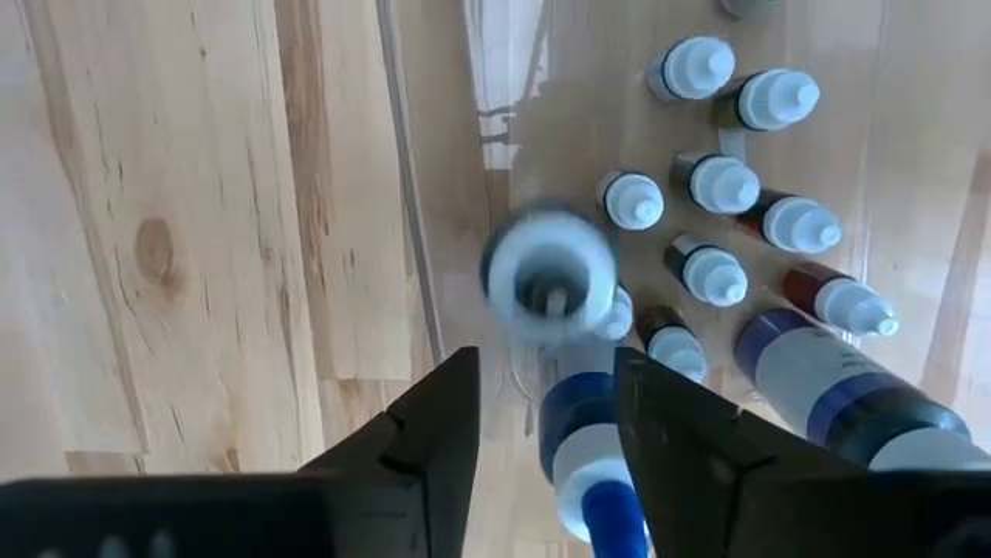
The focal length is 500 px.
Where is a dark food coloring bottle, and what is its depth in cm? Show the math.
Location: (821, 289)
Edges: (830, 323), (852, 279)
Apparent span = √((852 − 830)² + (323 − 279)²) = 49 px
Actual span ≈ 1.7 cm
Depth = focal length × actual span / apparent span = 500 × 1.7 / 49 = 17.3 cm
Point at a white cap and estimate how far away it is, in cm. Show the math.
Location: (779, 95)
Edges: (779, 70), (779, 129)
Apparent span = 129 − 70 = 59 px
Actual span ≈ 1.7 cm
Depth = focal length × actual span / apparent span = 500 × 1.7 / 59 = 14.4 cm
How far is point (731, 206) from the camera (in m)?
0.155
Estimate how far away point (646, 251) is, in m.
0.206
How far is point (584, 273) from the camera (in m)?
0.104
